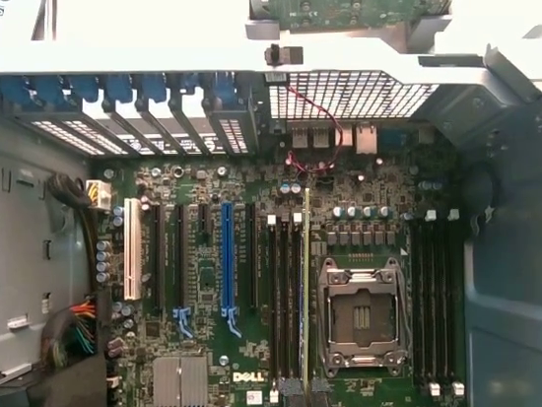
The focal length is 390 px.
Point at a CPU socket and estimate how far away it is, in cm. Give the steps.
Location: (363, 325)
Opposite edges: (363, 269), (364, 367)
Span in pixels = √((364 - 363)² + (367 - 269)²) = 98 px
Actual span ≈ 8.4 cm
Depth = focal length × actual span / span in pixels = 390 × 8.4 / 98 = 33.4 cm
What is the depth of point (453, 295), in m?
0.341
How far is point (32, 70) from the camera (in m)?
0.194
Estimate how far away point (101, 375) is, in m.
0.305
